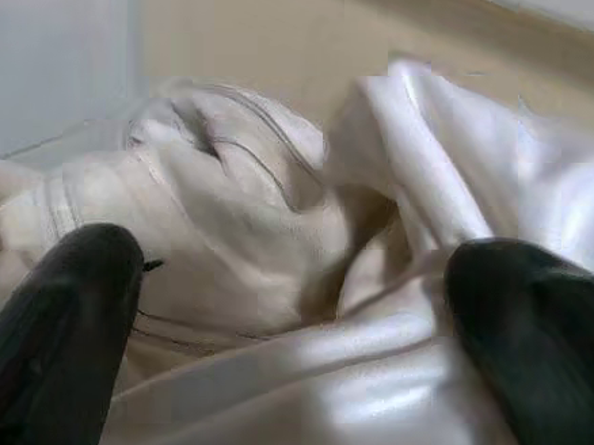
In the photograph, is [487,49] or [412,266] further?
[487,49]

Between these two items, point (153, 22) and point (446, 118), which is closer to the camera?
point (446, 118)

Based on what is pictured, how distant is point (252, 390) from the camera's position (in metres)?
0.09

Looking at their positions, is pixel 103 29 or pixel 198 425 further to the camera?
pixel 103 29

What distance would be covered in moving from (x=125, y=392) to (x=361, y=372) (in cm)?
4.3

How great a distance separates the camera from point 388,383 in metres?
0.09

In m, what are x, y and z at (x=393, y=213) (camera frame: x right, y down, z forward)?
(0.023, -0.002, 0.133)

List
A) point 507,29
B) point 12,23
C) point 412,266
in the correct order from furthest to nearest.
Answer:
point 12,23, point 507,29, point 412,266

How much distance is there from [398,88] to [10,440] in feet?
0.33

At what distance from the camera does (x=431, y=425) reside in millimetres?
92

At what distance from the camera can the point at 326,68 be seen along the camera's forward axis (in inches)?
11.21

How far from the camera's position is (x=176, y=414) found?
93 mm

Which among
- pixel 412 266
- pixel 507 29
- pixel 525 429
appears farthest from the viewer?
pixel 507 29

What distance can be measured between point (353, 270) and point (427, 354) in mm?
38

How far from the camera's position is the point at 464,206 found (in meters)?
0.11

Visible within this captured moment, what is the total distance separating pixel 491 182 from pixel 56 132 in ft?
1.27

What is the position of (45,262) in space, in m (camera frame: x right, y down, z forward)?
(-0.037, 0.006, 0.079)

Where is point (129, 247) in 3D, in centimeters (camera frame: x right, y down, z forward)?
(-3.0, 0.4, 9.5)

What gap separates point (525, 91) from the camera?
224mm

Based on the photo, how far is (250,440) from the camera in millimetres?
90

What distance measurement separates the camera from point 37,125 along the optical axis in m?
0.40

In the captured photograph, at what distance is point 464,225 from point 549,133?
0.03 meters
